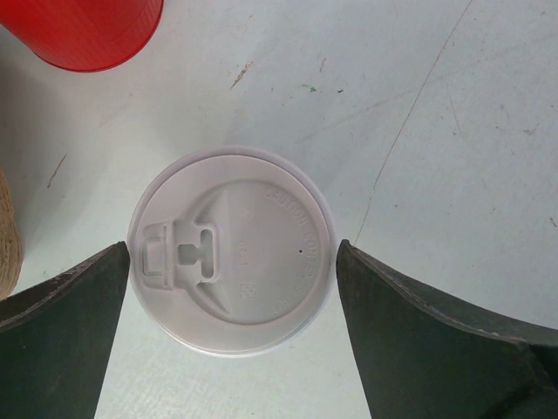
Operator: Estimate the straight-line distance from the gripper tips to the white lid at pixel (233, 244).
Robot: ~0.6 centimeters
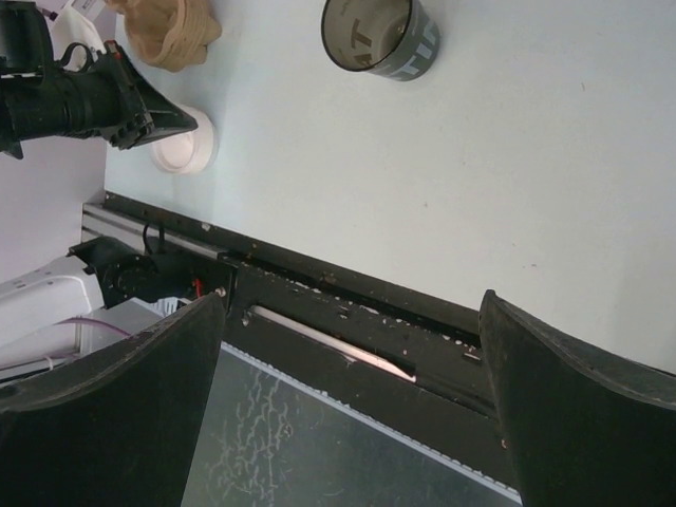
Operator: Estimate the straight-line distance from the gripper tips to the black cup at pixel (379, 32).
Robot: ~37.7 centimeters
